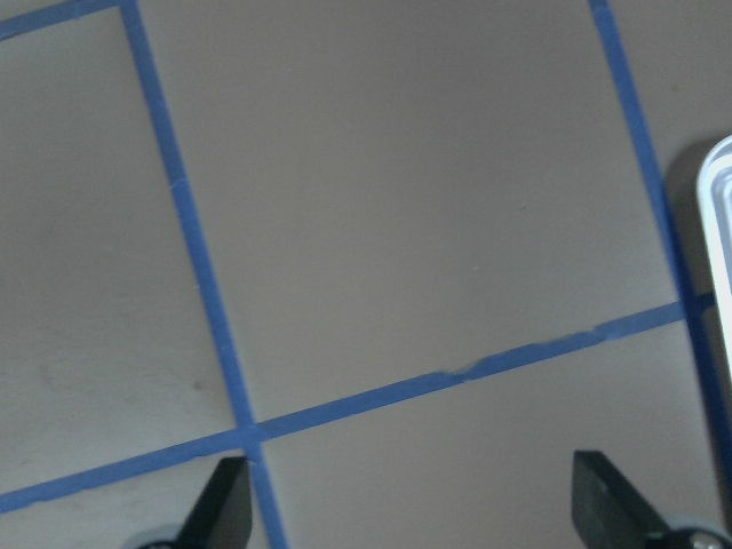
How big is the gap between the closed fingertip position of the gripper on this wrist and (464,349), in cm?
12.5

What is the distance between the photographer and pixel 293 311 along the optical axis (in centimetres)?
27.7

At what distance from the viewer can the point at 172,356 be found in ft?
0.91

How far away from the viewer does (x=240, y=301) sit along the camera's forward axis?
0.28m

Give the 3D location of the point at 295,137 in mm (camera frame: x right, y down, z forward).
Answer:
(-38, -71, 276)

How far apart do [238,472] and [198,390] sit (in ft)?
0.50

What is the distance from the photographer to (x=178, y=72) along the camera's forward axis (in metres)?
0.28

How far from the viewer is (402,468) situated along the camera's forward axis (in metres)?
0.28

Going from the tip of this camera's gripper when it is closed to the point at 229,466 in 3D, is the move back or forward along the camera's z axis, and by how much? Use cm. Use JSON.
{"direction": "back", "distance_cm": 2.3}

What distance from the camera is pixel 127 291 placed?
0.906ft

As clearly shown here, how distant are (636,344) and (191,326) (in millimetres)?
232

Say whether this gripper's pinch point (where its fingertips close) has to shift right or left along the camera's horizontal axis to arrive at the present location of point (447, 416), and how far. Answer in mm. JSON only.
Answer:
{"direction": "right", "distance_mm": 30}

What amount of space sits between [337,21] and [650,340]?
233 mm

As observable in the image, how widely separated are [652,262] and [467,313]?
0.10 meters

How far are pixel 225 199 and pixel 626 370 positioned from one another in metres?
0.23

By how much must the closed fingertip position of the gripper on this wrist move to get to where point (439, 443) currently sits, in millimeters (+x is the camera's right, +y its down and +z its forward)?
(25, 30, 118)

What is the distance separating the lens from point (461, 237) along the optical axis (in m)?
0.28

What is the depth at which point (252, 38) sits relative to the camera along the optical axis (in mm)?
276

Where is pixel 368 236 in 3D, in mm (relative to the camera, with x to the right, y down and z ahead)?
(0, -20, 277)

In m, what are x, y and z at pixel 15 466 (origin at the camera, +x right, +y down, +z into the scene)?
(-0.184, 0.100, 0.276)

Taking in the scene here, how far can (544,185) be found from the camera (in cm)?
27.8

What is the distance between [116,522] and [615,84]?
34.7cm
